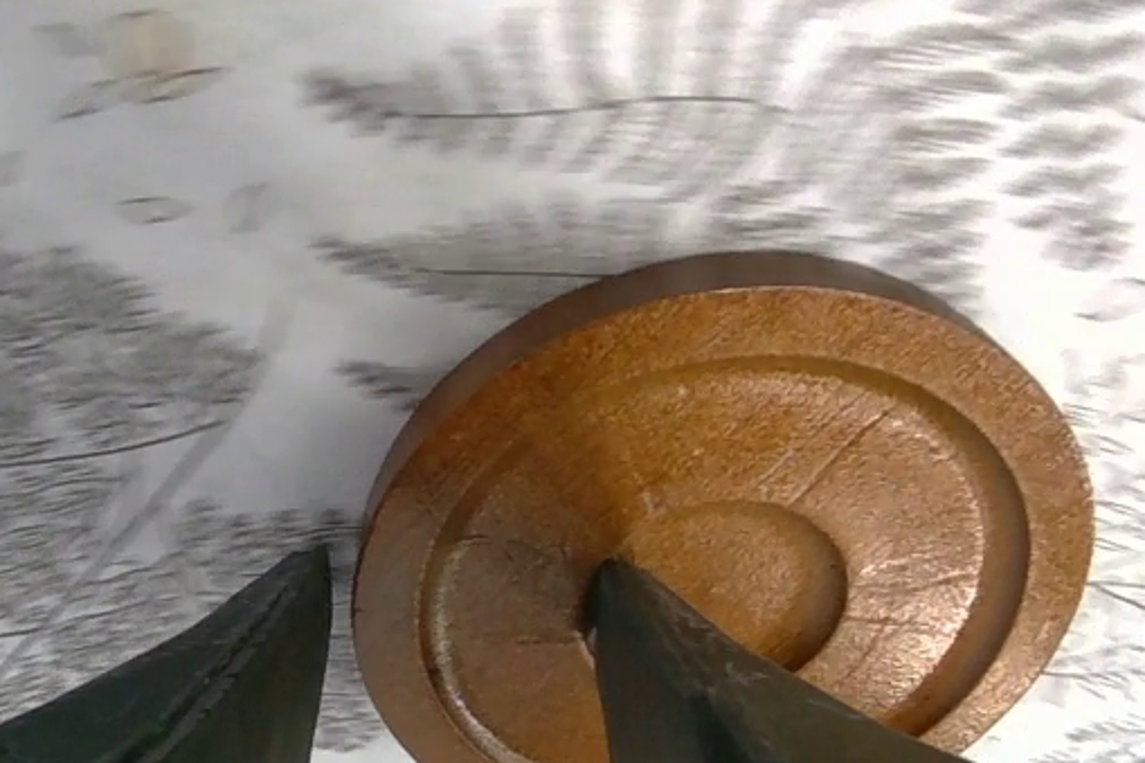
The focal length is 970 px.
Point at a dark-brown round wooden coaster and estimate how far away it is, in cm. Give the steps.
Location: (745, 422)
Endpoints: (356, 630), (1069, 434)
Size in the image = √((1069 − 356)² + (630 − 434)²) = 739 px
Physical size ≈ 10.5 cm
Distance from the camera = focal length × physical size ÷ size in the image = 970 × 10.5 ÷ 739 = 13.8 cm
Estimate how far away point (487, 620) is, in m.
0.147
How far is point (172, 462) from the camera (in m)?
0.141
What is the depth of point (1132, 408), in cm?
14.0
